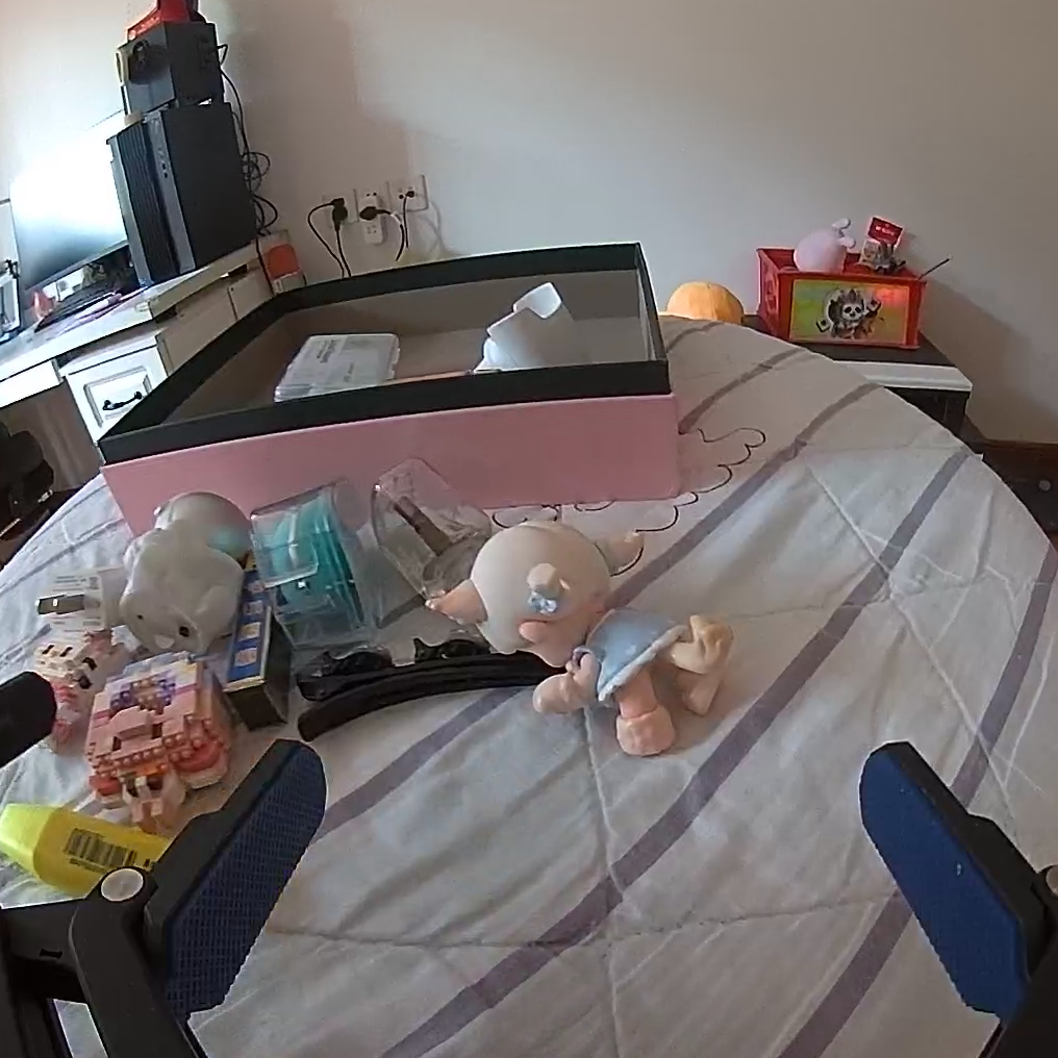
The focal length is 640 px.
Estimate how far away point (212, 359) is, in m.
0.34
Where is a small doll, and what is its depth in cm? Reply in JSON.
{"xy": [538, 583], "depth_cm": 16.2}
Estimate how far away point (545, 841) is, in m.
0.15
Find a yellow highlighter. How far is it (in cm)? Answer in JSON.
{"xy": [81, 847], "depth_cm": 12.7}
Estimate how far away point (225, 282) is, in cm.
107.4
